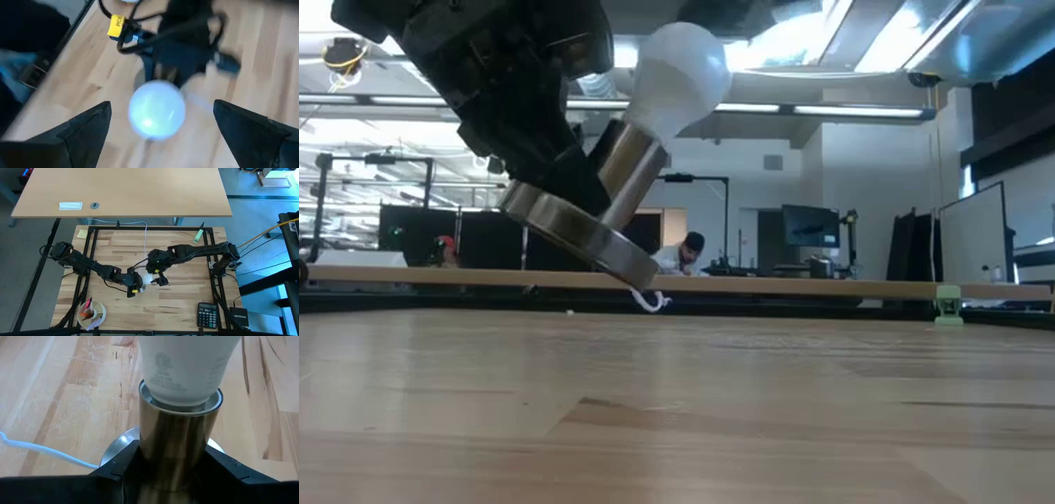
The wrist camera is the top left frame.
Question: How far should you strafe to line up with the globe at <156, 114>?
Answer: Close to 0.4 centimetres to the left.

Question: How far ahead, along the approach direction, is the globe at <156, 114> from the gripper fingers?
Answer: 2.7 centimetres or so.

